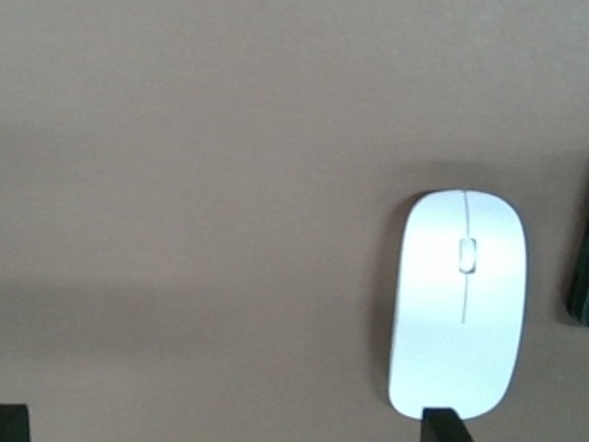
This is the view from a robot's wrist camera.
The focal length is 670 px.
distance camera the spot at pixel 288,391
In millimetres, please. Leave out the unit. 328
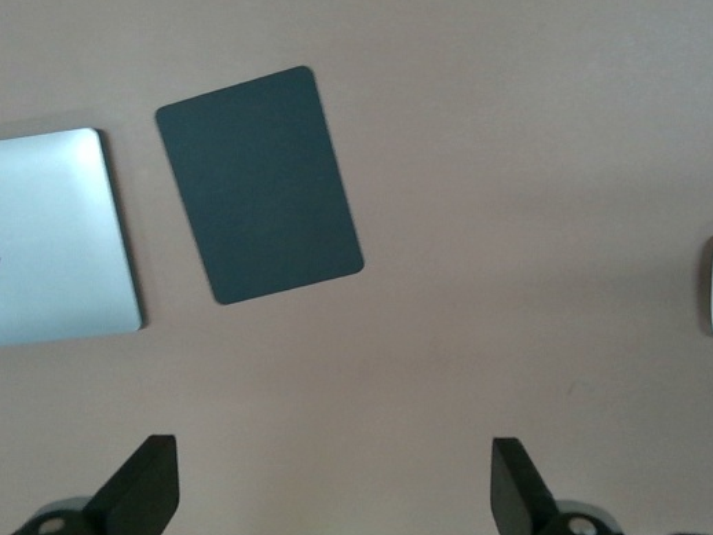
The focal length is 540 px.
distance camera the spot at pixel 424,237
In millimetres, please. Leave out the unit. 538
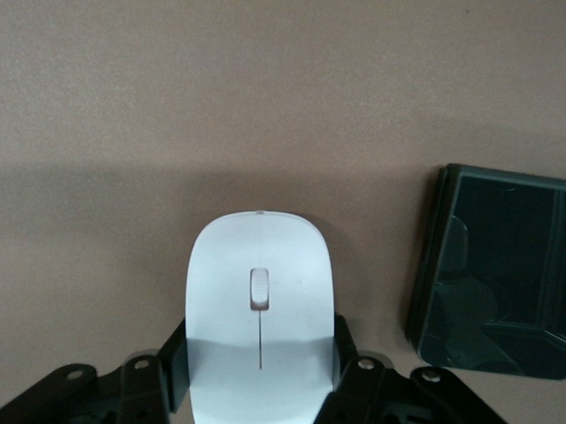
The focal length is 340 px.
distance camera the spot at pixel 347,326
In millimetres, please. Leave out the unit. 147
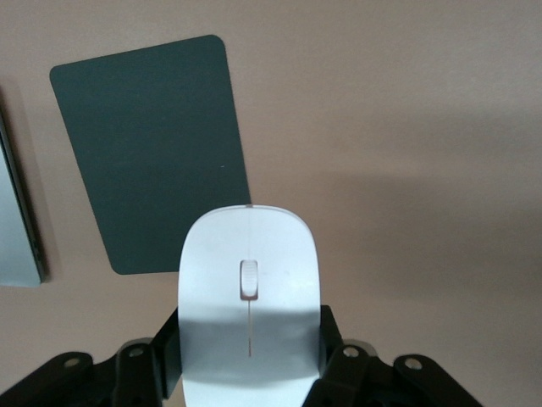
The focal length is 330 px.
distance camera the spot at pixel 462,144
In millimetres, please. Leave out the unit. 268
